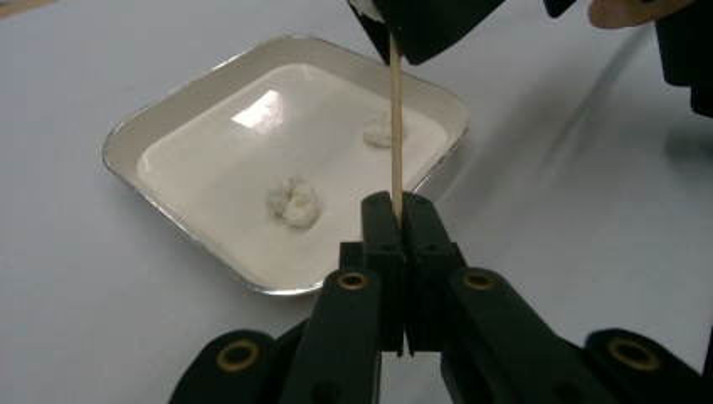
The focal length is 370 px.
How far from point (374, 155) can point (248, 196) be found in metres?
0.07

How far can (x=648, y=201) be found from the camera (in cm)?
18.0

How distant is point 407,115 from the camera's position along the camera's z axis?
219mm

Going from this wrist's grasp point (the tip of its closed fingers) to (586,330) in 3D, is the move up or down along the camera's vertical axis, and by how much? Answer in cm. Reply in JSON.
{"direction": "down", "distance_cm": 4.3}

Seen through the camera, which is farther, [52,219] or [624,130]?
[624,130]

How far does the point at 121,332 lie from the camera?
0.467ft

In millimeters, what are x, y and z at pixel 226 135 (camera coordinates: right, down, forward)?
(-75, -39, 210)

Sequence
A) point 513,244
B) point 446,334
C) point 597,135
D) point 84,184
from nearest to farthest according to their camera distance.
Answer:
point 446,334
point 513,244
point 84,184
point 597,135

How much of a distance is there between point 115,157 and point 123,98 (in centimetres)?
7.7

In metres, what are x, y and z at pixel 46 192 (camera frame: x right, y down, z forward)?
(-0.161, -0.005, 0.187)

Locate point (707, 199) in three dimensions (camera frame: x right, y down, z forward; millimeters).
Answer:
(175, -1, 181)

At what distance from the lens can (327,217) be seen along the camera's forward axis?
0.17m

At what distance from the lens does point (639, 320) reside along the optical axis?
0.14 meters

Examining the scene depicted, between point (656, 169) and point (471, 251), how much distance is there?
12.0 cm

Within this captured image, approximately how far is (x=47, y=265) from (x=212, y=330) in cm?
8.6

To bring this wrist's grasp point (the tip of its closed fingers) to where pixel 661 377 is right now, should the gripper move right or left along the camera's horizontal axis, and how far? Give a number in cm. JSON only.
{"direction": "right", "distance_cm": 3.3}

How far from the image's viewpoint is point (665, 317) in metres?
0.14

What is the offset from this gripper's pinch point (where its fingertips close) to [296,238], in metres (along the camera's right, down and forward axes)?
(-0.037, 0.009, 0.053)

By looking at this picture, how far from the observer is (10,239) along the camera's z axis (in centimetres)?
16.9

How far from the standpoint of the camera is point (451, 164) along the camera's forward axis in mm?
198

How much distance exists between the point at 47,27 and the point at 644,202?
435 millimetres

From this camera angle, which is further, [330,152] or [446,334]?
[330,152]

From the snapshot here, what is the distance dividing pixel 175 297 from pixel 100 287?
1.35 inches

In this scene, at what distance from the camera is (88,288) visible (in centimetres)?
15.4

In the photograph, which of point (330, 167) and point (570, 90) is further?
point (570, 90)

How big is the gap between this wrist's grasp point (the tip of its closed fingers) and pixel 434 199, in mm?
76

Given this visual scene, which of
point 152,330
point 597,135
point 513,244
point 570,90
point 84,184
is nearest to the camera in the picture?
point 152,330
